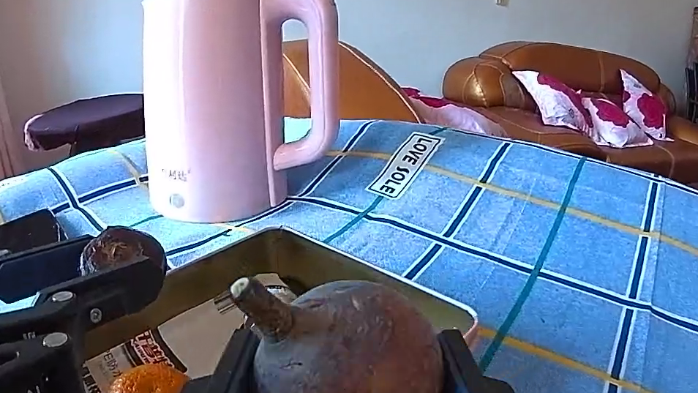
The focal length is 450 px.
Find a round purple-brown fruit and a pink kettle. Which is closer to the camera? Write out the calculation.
Round purple-brown fruit: pixel (347, 365), depth: about 8.9 cm
Pink kettle: pixel (214, 104), depth: about 35.7 cm
Comparison: 8.9 < 35.7
Answer: round purple-brown fruit
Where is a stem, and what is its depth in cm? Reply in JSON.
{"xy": [271, 315], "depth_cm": 9.3}
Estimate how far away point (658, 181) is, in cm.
34.7
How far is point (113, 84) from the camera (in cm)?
197.4
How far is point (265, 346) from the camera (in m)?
0.098
